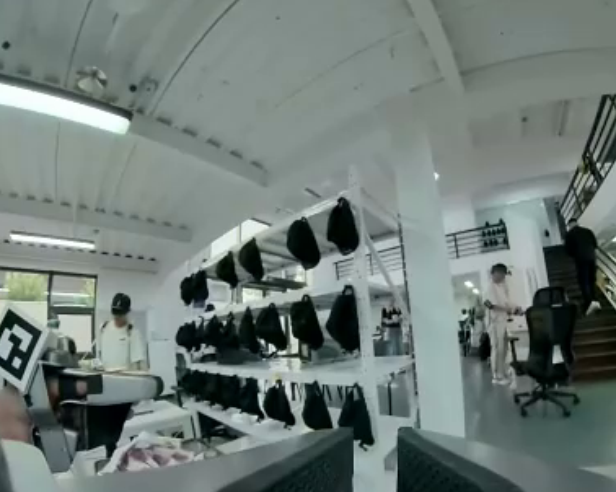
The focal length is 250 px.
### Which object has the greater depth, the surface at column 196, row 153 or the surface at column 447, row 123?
The surface at column 196, row 153.

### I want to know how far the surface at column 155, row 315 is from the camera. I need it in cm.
Around 481 centimetres.

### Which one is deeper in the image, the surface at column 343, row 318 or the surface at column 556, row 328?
The surface at column 556, row 328.

